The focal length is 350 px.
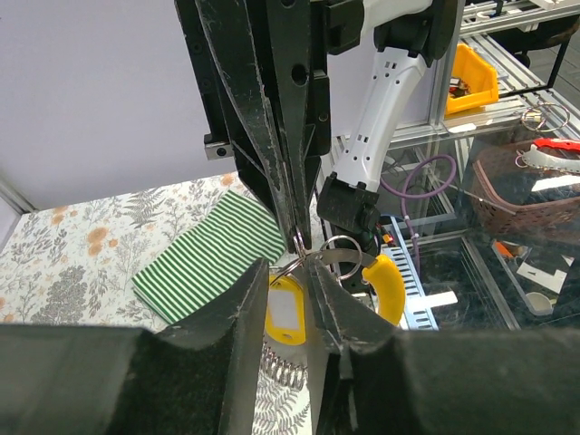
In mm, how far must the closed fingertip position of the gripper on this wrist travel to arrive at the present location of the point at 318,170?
82

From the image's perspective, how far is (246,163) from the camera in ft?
0.662

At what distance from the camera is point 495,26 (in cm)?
105.7

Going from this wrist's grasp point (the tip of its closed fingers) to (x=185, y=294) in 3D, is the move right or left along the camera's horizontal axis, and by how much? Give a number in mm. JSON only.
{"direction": "left", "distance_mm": 179}

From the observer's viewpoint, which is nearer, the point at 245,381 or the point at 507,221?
the point at 245,381

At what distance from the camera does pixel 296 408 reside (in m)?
0.470

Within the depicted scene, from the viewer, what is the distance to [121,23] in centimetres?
61.7

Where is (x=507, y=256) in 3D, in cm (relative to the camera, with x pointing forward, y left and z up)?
(56.3, -34.8, -5.6)

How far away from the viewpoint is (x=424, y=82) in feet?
2.488

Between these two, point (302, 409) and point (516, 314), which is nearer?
point (302, 409)

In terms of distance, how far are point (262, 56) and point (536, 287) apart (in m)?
0.552

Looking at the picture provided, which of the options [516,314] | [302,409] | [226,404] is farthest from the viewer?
[516,314]

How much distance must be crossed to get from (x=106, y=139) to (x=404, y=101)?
0.640m

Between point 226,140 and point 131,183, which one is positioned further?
point 131,183

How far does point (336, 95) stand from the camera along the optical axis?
30.44 inches

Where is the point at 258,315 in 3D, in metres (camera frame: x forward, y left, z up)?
(0.106, 0.010, -0.028)

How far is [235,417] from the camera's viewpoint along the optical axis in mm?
71

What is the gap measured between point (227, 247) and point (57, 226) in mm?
441

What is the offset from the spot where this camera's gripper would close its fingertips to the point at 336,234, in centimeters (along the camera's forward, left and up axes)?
(45.0, -7.9, -0.2)

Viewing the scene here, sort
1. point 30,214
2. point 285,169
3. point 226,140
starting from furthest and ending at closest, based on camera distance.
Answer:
point 30,214 > point 226,140 > point 285,169

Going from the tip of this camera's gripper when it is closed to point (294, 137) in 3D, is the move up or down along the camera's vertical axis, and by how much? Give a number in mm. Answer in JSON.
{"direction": "up", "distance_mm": 58}

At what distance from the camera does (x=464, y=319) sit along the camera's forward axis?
1.673 feet

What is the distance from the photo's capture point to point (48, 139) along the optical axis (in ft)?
2.505

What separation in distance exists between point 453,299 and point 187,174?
0.653m

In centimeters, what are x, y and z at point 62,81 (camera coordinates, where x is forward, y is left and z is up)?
(67.9, 44.7, 27.5)

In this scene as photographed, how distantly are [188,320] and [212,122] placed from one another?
151 mm

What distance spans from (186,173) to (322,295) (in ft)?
2.728
